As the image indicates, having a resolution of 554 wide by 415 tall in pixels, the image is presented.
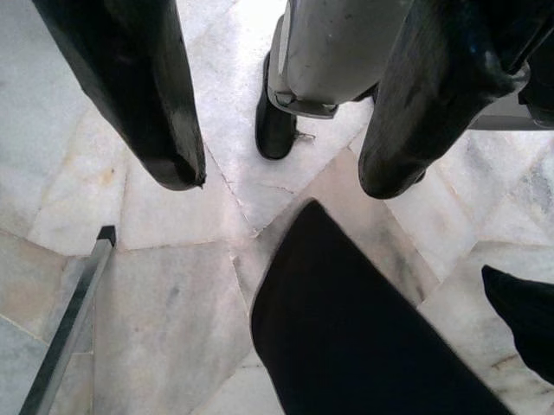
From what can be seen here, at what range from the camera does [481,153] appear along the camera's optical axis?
65.9cm

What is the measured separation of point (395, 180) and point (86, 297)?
51.6cm

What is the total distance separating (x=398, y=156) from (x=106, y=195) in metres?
0.615

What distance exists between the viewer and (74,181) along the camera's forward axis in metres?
0.586

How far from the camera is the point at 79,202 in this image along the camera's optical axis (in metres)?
0.589

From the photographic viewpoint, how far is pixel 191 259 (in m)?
0.621

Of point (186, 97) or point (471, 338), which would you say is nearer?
point (186, 97)

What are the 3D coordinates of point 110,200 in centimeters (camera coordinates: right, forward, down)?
(-28.7, 60.2, -2.6)

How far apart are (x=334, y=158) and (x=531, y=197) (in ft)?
1.349

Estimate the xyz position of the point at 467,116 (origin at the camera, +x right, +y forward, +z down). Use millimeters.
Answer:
(35, 62, -18)

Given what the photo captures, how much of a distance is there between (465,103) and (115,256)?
639 millimetres

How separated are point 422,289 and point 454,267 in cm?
7.5

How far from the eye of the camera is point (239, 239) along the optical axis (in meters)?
0.627

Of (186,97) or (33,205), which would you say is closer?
(186,97)

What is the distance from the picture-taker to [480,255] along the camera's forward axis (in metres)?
0.661

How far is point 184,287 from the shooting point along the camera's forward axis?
62.3cm

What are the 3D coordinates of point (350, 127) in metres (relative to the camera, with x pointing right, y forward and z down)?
(0.136, 0.616, -0.156)

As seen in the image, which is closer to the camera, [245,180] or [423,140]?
[423,140]

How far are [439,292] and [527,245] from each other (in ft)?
0.674

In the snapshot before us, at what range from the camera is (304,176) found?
0.607 m

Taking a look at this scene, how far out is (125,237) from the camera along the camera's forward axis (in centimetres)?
60.8
